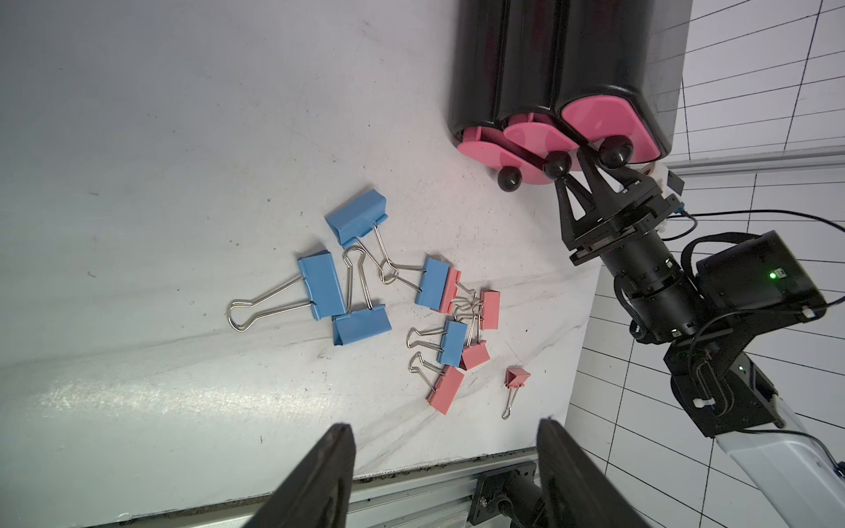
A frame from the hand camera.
Sideways adjustment for the clip at pixel (318,270), in metres? A rough figure will do.
0.09 metres to the left

How far should the end effector advance along its axis to be level with the clip at pixel (318,270), in metres? A rough figure will do.
0.15 metres

